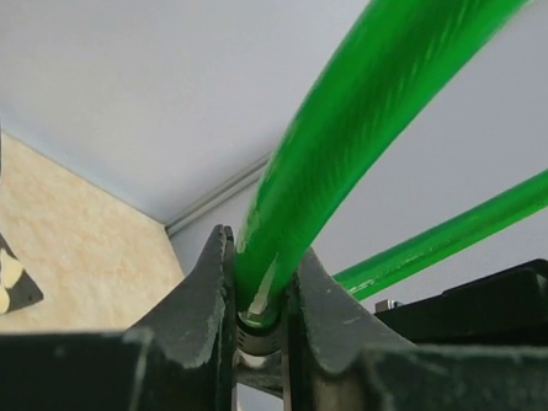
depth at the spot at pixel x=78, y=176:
85.7 centimeters
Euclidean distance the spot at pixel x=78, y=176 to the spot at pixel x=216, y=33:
32.1 centimeters
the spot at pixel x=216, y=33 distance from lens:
78.7 centimeters
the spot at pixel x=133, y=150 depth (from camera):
91.1 centimeters
